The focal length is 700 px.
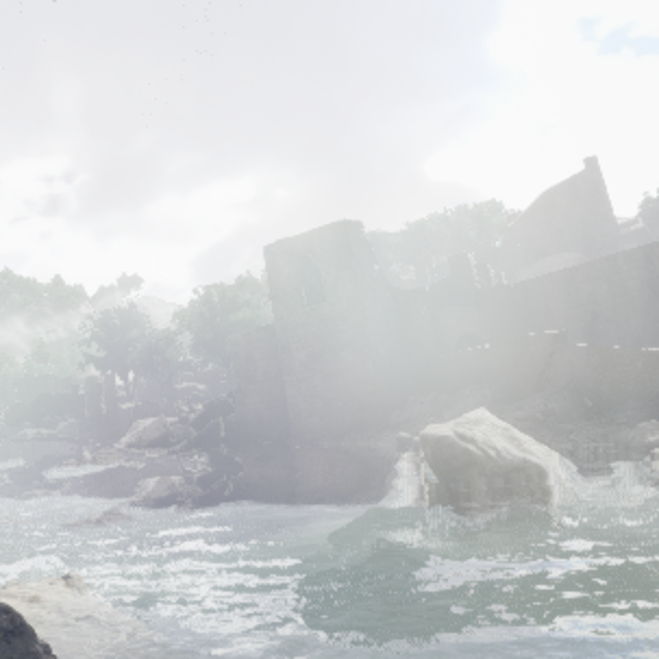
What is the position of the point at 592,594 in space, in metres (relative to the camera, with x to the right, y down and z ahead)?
(5.47, 5.56, 16.92)

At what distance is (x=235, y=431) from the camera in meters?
45.6

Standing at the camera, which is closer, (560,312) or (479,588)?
(479,588)

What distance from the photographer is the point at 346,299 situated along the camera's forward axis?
3879 centimetres

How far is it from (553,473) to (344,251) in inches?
759

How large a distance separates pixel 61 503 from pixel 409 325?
68.6 feet

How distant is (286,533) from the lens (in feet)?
85.0

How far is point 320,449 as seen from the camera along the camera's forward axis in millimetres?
37259

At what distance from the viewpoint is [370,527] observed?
19785 mm

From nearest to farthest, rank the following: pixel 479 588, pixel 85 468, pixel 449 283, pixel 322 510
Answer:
pixel 479 588
pixel 322 510
pixel 85 468
pixel 449 283

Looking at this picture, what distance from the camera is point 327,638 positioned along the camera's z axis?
1458 centimetres

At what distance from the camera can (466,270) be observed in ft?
153

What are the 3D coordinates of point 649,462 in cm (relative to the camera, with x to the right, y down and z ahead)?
(926, 374, 2309)

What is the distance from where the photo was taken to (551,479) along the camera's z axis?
2165 centimetres

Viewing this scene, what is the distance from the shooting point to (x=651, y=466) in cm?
2302

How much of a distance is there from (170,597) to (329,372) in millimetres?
22367

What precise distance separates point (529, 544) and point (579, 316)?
24.2 meters

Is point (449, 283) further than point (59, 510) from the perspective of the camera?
Yes

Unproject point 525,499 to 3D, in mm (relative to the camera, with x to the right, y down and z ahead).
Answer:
(5171, 4504, 20982)

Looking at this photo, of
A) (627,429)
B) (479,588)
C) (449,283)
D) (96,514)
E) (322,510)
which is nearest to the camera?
(479,588)

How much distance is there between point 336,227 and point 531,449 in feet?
63.0

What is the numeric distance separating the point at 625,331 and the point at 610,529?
822 inches
